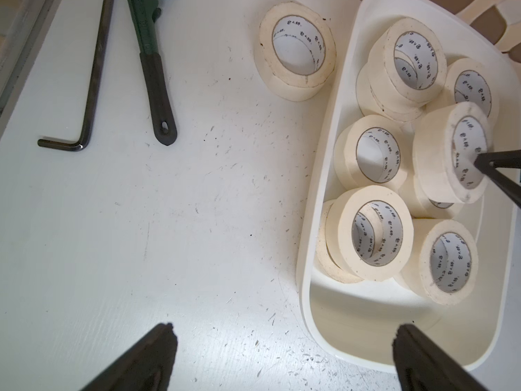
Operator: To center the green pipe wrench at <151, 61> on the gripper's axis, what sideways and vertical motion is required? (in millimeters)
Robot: Shift 167 mm to the left and 104 mm up.
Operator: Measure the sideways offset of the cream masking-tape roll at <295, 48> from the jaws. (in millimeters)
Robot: My estimate is 15 mm to the right.
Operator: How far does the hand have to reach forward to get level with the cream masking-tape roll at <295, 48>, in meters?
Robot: 0.36 m along the approach axis.
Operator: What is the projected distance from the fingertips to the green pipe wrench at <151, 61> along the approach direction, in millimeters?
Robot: Approximately 270 mm.
